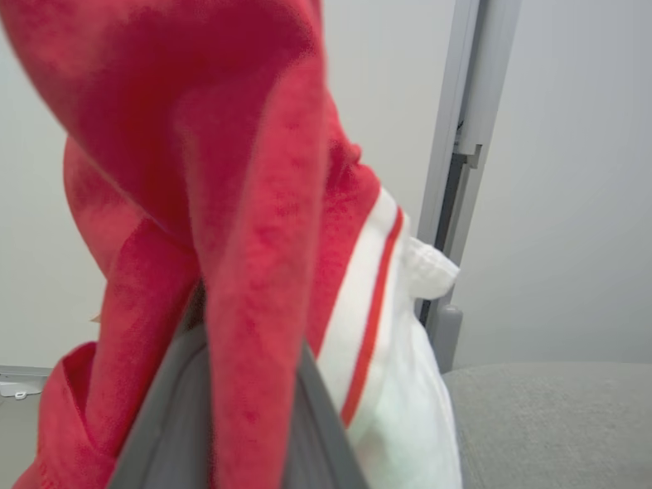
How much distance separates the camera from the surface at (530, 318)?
Approximately 743 millimeters
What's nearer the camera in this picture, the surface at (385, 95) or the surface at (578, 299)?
The surface at (385, 95)
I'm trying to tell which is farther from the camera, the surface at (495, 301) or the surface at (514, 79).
The surface at (495, 301)
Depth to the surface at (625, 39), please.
Approximately 573 millimeters
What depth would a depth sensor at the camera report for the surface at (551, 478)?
Approximately 302 millimeters
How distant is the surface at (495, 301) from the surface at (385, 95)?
Approximately 383 millimeters
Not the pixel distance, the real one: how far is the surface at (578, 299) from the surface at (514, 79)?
Approximately 377 millimeters
